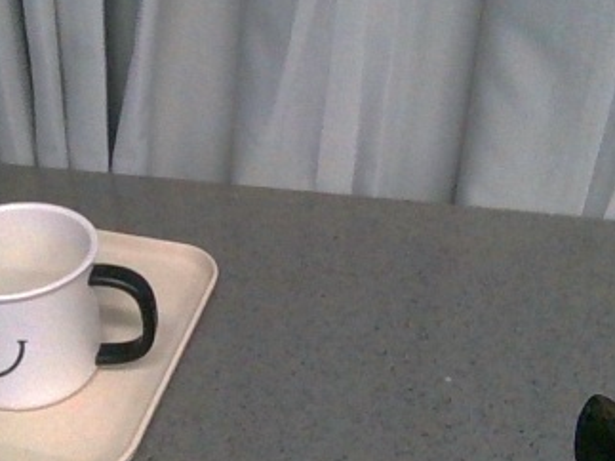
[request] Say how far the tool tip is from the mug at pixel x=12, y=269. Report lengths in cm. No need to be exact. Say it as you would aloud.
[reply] thirty-seven centimetres
